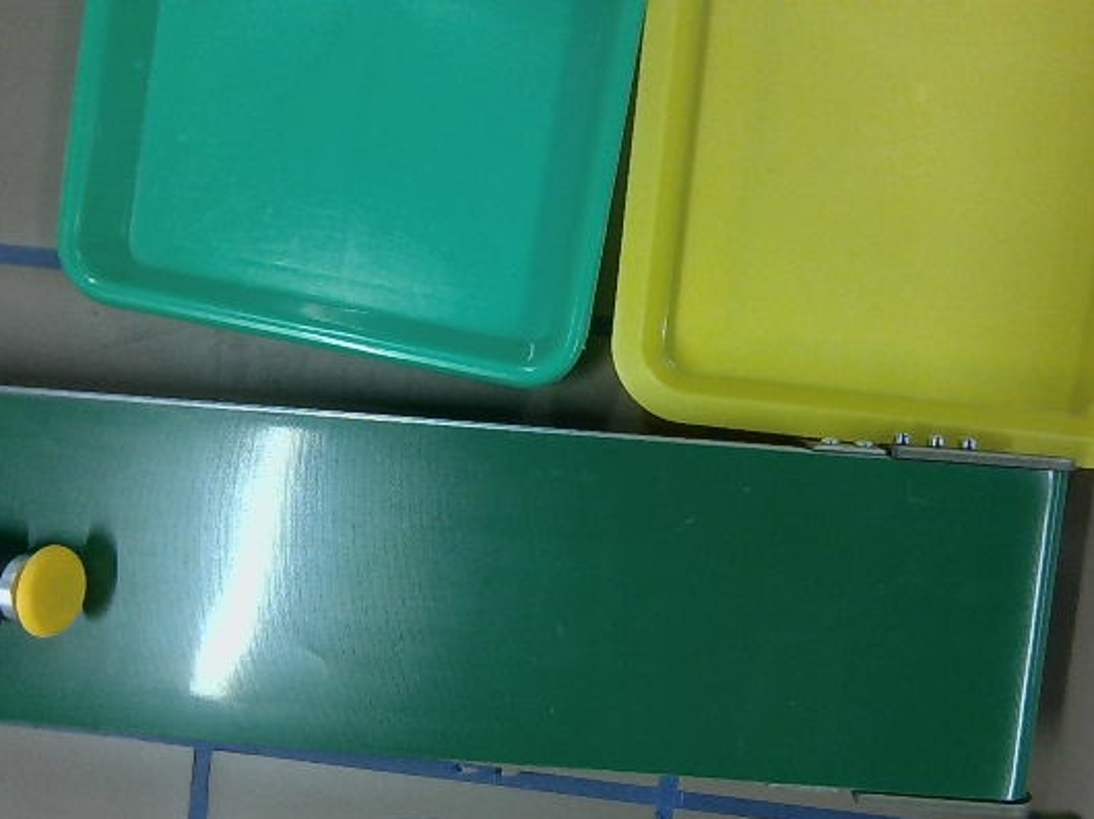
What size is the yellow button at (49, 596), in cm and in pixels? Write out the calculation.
True size ≈ 3.8 cm
Endpoints: (49, 545), (49, 634)
Size in pixels = 634 - 545 = 89 px
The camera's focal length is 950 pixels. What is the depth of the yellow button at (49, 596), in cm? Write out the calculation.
Distance = focal length × true size / size in pixels = 950 × 3.8 / 89 = 40.6 cm
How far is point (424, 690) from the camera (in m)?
0.42
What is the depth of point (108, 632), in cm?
42.1
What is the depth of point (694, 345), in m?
0.47
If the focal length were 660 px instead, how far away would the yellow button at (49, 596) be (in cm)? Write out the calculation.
Distance = focal length × true size / size in pixels = 660 × 3.8 / 89 = 28.2 cm
